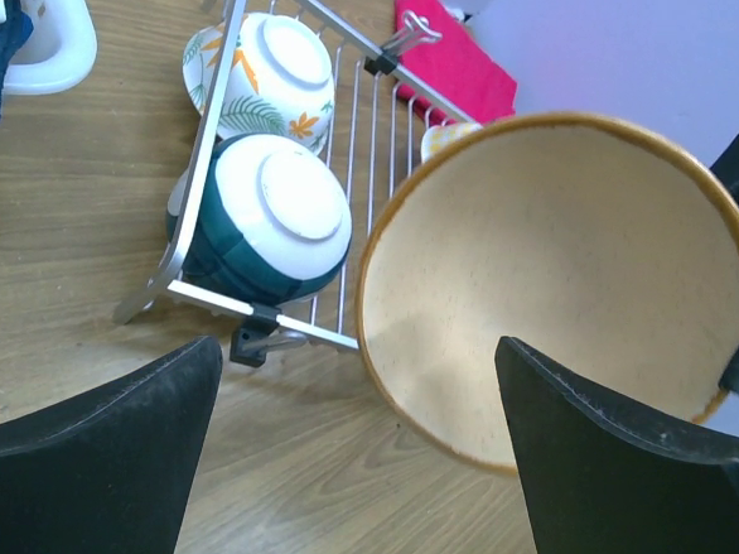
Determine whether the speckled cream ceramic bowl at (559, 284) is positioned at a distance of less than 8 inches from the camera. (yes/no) Yes
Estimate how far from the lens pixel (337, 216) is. About 11.8 inches
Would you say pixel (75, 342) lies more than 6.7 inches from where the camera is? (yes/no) Yes
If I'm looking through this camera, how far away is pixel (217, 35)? About 13.1 inches
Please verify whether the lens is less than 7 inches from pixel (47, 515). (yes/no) Yes
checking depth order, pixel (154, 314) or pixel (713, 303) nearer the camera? Pixel (713, 303)
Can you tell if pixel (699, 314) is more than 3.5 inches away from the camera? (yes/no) Yes
